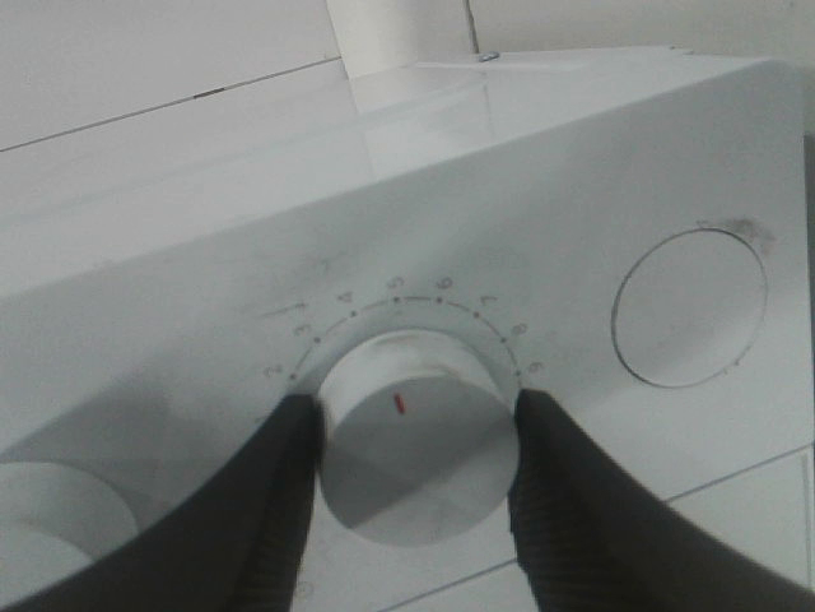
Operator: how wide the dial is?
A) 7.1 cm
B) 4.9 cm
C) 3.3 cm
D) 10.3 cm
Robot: C)
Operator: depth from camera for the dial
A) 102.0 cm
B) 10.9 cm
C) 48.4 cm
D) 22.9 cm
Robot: B)
